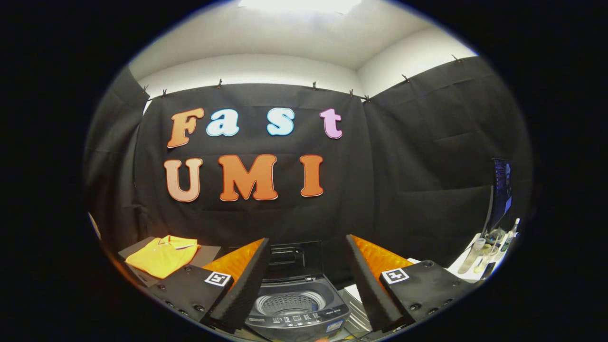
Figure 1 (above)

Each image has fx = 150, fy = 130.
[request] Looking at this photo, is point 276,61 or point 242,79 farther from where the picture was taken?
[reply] Point 276,61.
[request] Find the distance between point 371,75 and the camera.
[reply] 1548 mm.
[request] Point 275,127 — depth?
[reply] 1038 mm.
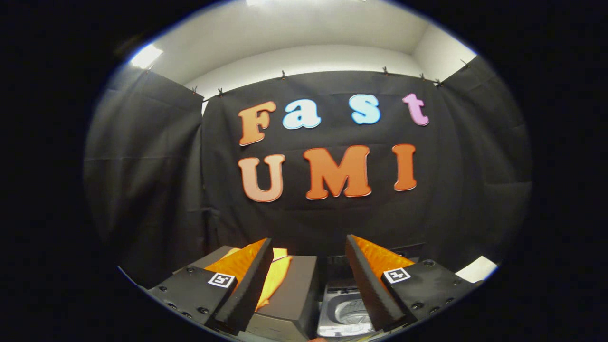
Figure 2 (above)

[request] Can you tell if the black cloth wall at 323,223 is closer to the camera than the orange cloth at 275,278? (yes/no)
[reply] No.
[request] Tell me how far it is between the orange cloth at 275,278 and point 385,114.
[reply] 1139 mm.
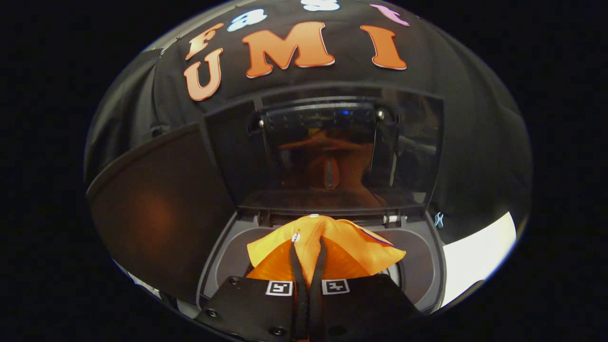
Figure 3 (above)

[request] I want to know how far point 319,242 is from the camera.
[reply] 120 mm.
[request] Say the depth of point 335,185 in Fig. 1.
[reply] 1128 mm.
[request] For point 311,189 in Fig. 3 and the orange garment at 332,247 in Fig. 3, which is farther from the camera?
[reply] Point 311,189 in Fig. 3.
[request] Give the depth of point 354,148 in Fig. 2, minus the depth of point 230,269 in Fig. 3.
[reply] 663 mm.
